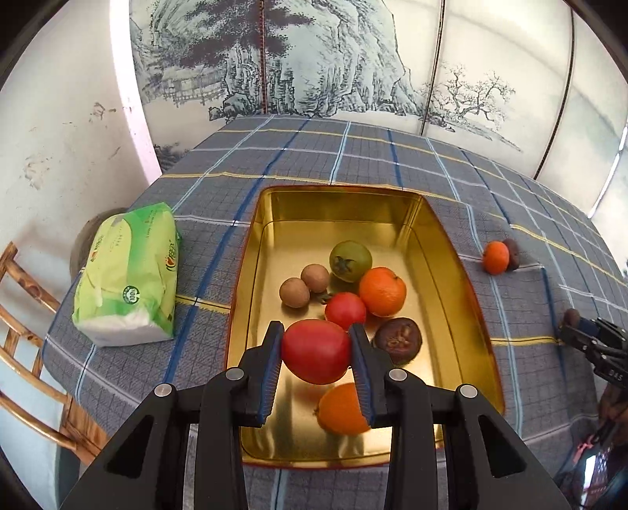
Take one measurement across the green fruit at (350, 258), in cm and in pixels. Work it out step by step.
Real size ~ 3.7 cm
Edge pixels: (335, 276), (363, 244)
Apparent size = sqrt((363 - 335)**2 + (276 - 244)**2) = 43 px
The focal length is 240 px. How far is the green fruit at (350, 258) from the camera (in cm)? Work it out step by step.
Distance from the camera = focal length * real size / apparent size = 240 * 3.7 / 43 = 20.7 cm
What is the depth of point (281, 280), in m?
0.22
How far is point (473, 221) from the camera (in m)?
0.29
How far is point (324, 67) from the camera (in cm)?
51.1
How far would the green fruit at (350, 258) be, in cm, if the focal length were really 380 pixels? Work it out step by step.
Distance from the camera = focal length * real size / apparent size = 380 * 3.7 / 43 = 32.7 cm
